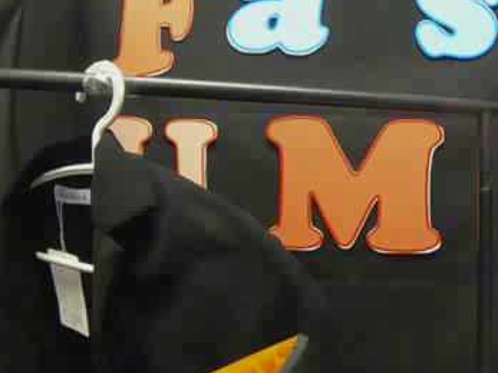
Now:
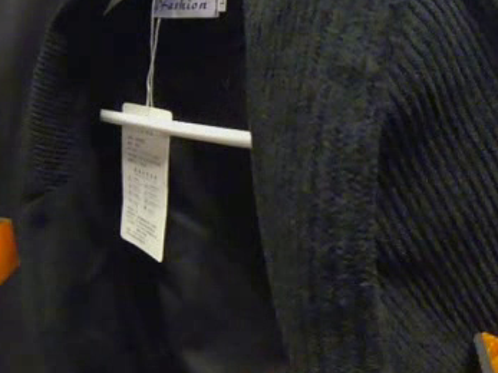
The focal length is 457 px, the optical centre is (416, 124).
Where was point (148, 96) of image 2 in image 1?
[62, 246]
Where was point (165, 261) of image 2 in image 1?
[87, 341]
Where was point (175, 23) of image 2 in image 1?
[71, 205]
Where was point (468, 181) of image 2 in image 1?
[196, 299]
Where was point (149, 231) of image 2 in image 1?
[78, 320]
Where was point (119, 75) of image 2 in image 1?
[44, 227]
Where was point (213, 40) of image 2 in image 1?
[92, 218]
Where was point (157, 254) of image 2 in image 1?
[85, 332]
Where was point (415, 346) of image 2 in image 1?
[192, 367]
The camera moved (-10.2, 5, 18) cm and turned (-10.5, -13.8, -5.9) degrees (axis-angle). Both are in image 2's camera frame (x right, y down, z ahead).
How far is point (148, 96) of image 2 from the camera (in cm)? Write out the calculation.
In image 1: (62, 246)
Lens distortion: too large to triangulate
Estimated depth ≈ 21.9 cm
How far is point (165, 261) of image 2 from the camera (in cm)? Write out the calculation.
In image 1: (87, 341)
Lens distortion: too large to triangulate
Estimated depth ≈ 21.8 cm
